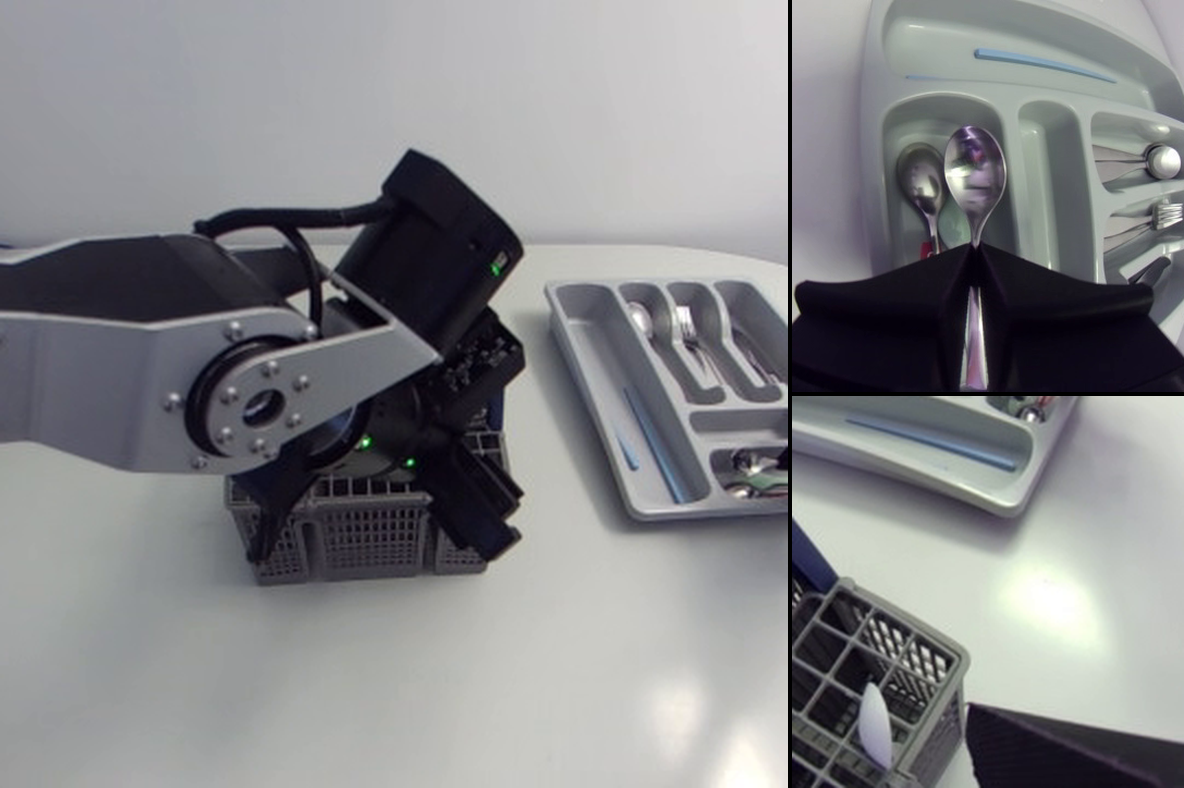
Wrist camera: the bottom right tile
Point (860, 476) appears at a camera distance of 37cm.
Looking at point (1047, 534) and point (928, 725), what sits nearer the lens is point (928, 725).
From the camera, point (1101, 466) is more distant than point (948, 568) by 5cm.
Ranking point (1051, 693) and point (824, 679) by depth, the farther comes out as point (1051, 693).
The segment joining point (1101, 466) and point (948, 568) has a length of 16cm.
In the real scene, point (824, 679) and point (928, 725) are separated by 4cm, point to point.
